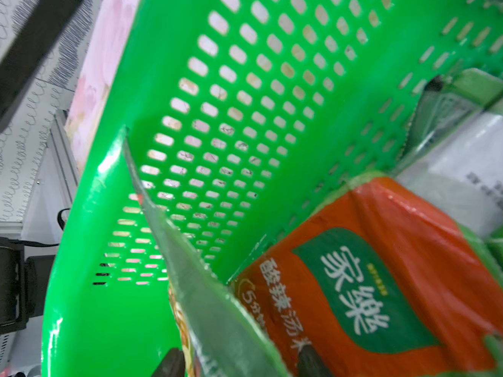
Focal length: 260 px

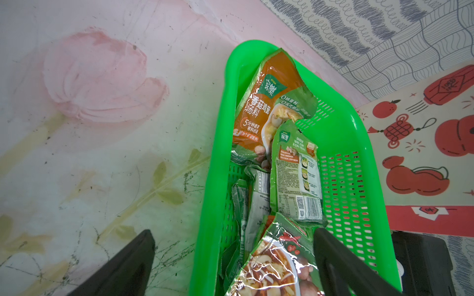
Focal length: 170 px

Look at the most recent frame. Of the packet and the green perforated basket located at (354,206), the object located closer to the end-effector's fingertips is the packet.
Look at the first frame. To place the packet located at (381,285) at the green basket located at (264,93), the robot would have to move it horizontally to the left in the image.
